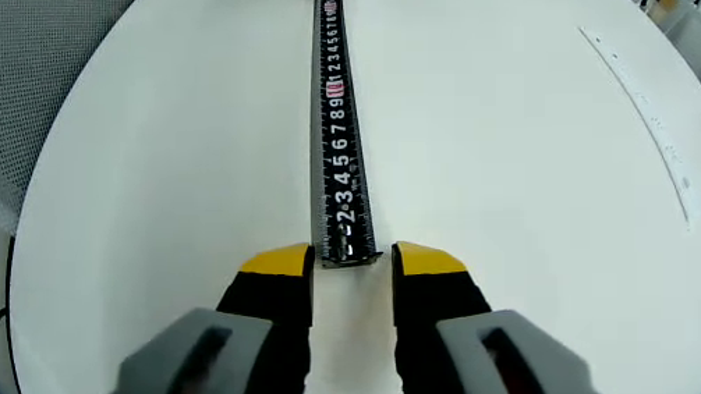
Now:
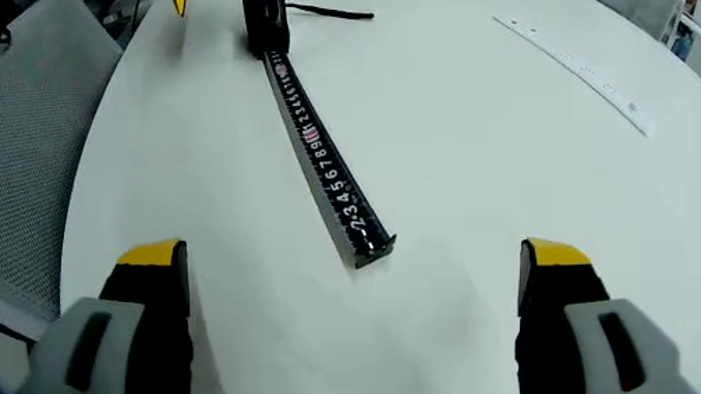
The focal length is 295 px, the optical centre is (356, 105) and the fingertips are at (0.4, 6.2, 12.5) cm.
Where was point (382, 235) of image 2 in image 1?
[368, 242]
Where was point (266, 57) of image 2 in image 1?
out of view
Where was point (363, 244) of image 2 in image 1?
[338, 246]
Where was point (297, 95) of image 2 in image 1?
[337, 39]
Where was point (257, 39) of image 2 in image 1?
out of view
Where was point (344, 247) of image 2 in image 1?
[319, 239]
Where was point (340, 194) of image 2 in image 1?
[340, 172]
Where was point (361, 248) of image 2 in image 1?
[334, 251]
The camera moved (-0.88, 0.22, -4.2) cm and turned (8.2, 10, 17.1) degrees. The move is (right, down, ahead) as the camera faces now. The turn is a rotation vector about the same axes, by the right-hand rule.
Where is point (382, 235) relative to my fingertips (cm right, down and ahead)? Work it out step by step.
Same point in image 1: (368, 242)
Lens distortion: small
With the camera's turn undone = (368, 242) rotated by (-8.2, -10, -17.1) degrees = (366, 293)
Disparity in y = 293 - 235 = 58 px
Pixels from centre = 293 - 105 = 188 px
Depth = (focal length * move down - pixels from centre * move ahead) / disparity = (295 * 0.22 - 188 * (-4.2)) / 58 = (64.9 - (-789.6)) / 58 = 854.5 / 58 = 14.7 cm
Right of the camera ≈ 1.4 cm
Down from the camera ≈ 6.9 cm
From the fingertips = (right, down, depth) - fingertips = (1.4, 6.9, 14.7) - (0.4, 6.2, 12.5) = (1.0, 0.7, 2.2) cm
If I closed now, would that point be between the fingertips? no
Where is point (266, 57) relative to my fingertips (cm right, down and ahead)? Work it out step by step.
Same point in image 1: out of view, so can't triangulate
Depth ≈ 30.1 cm
Right of the camera ≈ -9.5 cm
Down from the camera ≈ -5.1 cm
From the fingertips = (right, down, depth) - fingertips = (-9.5, -5.1, 30.1) - (0.4, 6.2, 12.5) = (-9.9, -11.3, 17.6) cm
If I closed now, would that point be between the fingertips? no
